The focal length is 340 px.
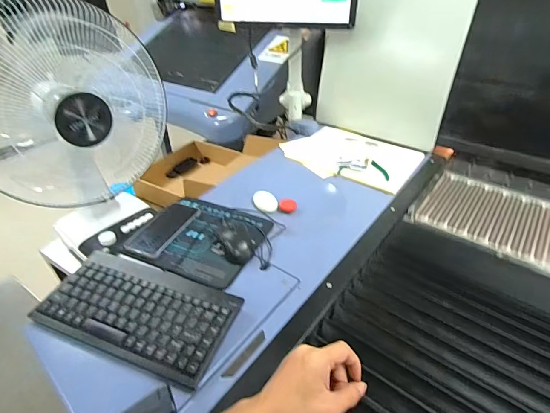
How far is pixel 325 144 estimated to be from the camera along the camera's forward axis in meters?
0.990

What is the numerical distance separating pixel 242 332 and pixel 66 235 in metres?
0.829

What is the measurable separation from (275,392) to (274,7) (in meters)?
0.913

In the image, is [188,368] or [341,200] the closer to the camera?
[188,368]

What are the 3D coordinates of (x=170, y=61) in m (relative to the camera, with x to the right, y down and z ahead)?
(-0.648, -0.890, 2.141)

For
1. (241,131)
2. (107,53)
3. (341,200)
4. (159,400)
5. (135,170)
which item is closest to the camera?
(159,400)

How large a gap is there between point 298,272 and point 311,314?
0.089 m

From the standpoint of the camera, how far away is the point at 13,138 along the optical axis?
0.702 m

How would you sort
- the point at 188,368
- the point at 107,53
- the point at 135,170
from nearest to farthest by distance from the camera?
1. the point at 188,368
2. the point at 107,53
3. the point at 135,170

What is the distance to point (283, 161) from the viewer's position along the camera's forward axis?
0.925m

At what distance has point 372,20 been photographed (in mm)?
978

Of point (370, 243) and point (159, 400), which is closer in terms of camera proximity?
point (159, 400)

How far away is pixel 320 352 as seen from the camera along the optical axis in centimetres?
37.0

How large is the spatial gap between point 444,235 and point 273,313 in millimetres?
399

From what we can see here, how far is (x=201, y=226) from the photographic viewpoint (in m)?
0.698

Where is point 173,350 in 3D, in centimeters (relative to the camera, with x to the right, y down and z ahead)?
(-13.8, 19.7, 45.5)

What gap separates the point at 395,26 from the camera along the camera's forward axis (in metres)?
0.949

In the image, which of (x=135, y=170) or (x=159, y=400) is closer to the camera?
(x=159, y=400)

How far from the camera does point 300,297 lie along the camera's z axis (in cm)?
55.7

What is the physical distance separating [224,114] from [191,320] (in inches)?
53.50

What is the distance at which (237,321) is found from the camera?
0.512 m

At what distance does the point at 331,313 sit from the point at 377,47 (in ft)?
2.617

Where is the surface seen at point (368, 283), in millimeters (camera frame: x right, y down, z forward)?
(164, 136, 589)
